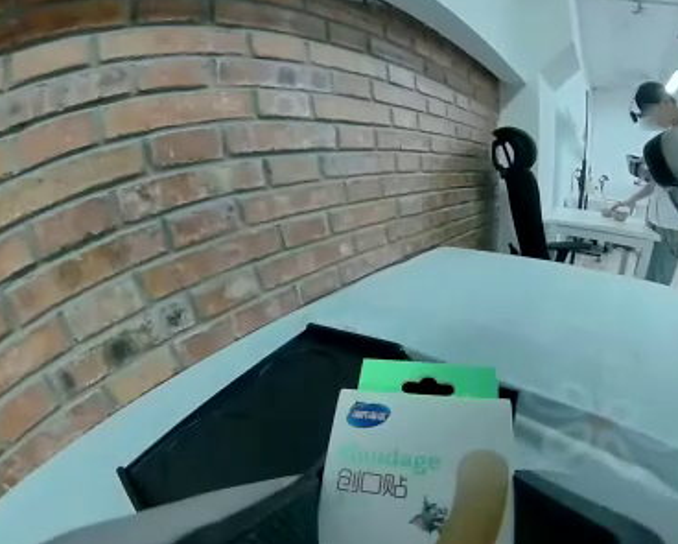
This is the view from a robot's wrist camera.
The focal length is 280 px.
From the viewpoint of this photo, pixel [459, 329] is 38.6 cm away.
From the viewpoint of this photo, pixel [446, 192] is 90.0 cm away.
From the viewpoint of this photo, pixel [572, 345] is 28.1 cm away.
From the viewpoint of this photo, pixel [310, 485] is 7.0 cm away.
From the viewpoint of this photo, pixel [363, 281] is 66.7 cm away.
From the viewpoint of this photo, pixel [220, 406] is 22.9 cm away.
